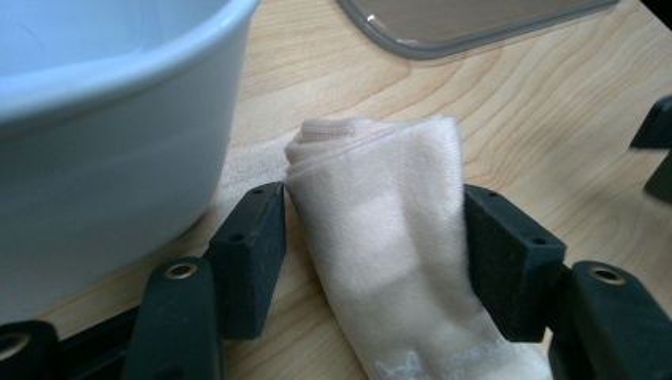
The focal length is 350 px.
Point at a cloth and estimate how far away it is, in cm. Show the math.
Pixel: (374, 184)
Endpoints: (324, 289), (464, 235)
Apparent span = √((464 − 324)² + (289 − 235)²) = 150 px
Real span ≈ 3.7 cm
Distance = focal length × real span / apparent span = 350 × 3.7 / 150 = 8.6 cm
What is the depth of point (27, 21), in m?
0.094
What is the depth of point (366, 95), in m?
0.156
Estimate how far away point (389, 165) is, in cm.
8.0
